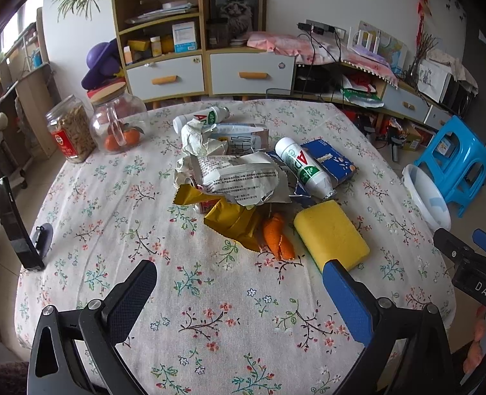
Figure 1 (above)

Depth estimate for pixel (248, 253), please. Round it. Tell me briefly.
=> Estimated at 22 cm.
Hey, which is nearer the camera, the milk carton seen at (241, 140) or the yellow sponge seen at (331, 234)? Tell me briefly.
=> It's the yellow sponge.
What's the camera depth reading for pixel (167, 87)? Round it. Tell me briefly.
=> I'd say 77 cm.
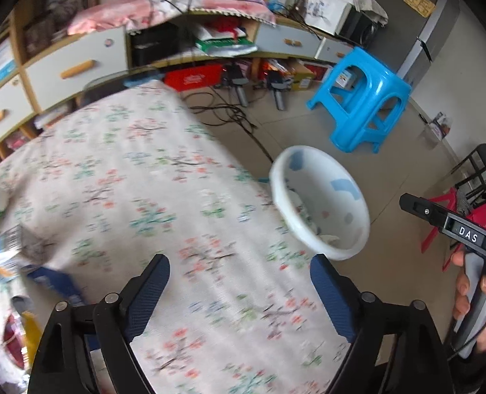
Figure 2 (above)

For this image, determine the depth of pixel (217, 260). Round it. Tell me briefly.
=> It's 19 cm away.
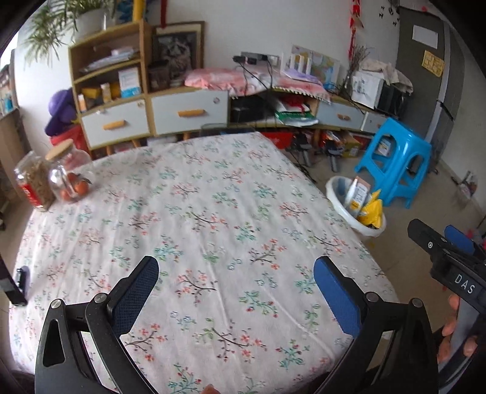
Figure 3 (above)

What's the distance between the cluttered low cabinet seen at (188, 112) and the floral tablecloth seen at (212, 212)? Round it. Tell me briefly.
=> Roughly 68 cm in a straight line.
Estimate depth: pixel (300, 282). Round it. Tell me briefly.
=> It's 24 cm away.
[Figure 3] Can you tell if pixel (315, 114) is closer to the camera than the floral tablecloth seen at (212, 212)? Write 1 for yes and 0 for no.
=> 0
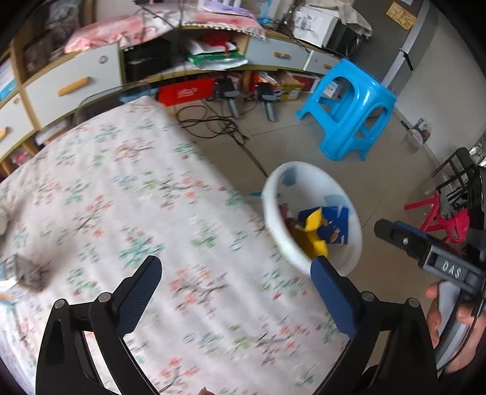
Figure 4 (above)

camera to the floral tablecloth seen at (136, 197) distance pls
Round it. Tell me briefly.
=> It's 20 cm away.
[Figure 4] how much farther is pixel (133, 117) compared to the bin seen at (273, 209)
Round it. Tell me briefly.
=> Pixel (133, 117) is 4 cm farther back.
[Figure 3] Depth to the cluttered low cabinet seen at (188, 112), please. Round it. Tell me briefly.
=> It's roughly 80 cm from the lens.
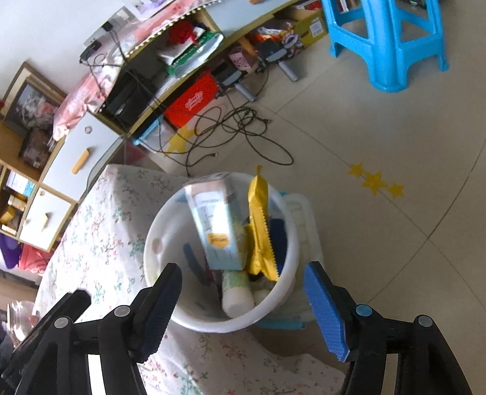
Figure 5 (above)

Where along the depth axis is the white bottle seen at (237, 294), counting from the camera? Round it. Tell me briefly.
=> The white bottle seen at (237, 294) sits about 24 cm away.
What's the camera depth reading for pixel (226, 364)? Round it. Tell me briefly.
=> 19 cm.
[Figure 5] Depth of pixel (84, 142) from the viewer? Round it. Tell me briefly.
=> Maybe 58 cm.
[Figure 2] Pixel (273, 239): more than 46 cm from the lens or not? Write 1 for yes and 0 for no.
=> 0
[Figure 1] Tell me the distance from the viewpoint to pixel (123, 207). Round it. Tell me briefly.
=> 26 cm or so.
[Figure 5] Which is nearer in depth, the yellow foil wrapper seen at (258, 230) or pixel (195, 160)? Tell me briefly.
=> the yellow foil wrapper seen at (258, 230)
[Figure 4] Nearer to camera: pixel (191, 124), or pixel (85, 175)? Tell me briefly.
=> The closer one is pixel (85, 175).
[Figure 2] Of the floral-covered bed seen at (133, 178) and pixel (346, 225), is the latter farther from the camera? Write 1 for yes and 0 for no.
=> 1
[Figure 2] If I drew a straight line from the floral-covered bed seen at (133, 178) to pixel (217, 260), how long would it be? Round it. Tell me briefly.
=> That's roughly 14 cm.
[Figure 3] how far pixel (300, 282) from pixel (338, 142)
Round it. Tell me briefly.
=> Just about 115 cm.
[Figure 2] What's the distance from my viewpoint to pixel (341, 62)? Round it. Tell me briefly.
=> The depth is 73 cm.
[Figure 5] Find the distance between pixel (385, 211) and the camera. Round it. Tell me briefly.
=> About 39 cm.
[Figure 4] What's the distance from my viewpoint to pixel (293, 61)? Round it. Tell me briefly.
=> Its depth is about 83 cm.
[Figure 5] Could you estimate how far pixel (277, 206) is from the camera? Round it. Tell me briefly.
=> The camera is 25 cm from pixel (277, 206).
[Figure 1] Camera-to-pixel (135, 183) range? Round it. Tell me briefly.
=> That's 29 cm.
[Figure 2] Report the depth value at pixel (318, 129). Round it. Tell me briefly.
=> Roughly 91 cm.
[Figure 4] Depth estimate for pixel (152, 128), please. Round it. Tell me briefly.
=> That's 25 cm.
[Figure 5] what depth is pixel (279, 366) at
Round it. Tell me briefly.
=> Roughly 24 cm.
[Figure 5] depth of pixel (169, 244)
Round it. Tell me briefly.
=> It's 27 cm away.
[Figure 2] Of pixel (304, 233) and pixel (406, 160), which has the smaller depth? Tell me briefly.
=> It looks like pixel (304, 233) is nearer.
